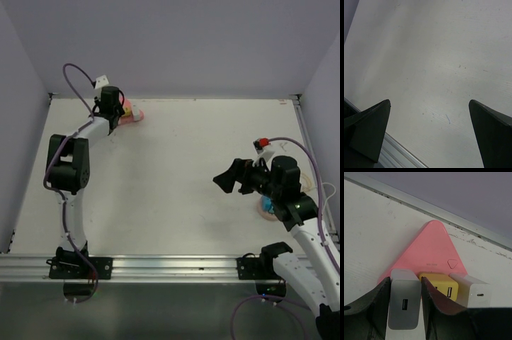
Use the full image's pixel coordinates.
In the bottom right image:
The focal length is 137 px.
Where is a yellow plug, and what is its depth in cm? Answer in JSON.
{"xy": [438, 284], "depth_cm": 15.9}
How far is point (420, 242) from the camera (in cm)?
20.3
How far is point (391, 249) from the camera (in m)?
0.230
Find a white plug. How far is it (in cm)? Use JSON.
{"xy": [473, 291], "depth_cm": 15.0}
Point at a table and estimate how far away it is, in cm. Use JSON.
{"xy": [345, 242], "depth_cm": 21.7}
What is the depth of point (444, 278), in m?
0.174
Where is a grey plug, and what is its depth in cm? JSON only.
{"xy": [404, 303], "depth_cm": 13.0}
